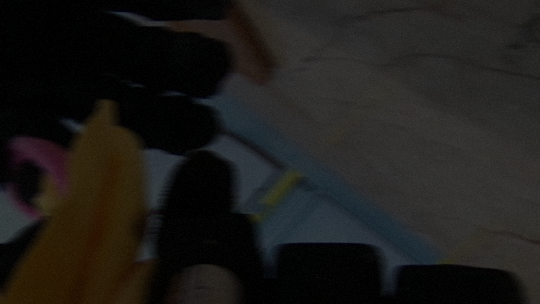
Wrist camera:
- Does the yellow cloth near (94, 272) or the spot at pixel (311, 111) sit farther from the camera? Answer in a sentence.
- Comparing the spot at pixel (311, 111) and the yellow cloth near (94, 272), the more distant object is the spot at pixel (311, 111).
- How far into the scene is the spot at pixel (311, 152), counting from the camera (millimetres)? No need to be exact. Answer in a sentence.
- Judging by eye, the spot at pixel (311, 152) is 546 mm from the camera.
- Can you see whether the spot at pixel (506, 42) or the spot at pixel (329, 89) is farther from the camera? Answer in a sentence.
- Of the spot at pixel (506, 42) and the spot at pixel (329, 89), the more distant from the viewpoint is the spot at pixel (329, 89).
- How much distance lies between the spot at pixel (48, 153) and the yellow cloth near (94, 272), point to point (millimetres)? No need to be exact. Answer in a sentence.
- The direct distance between the spot at pixel (48, 153) and the yellow cloth near (94, 272) works out to 38 mm.
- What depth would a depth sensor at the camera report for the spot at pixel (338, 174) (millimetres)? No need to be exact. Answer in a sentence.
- The distance between the lens and the spot at pixel (338, 174) is 522 mm.
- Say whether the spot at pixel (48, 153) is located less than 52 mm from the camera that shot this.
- no
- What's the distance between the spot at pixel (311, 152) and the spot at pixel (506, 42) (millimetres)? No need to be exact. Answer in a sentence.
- A string stretched from the spot at pixel (311, 152) to the spot at pixel (506, 42) would measure 386 mm.
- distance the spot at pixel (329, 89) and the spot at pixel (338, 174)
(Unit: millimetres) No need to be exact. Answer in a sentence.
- The spot at pixel (329, 89) and the spot at pixel (338, 174) are 208 mm apart.
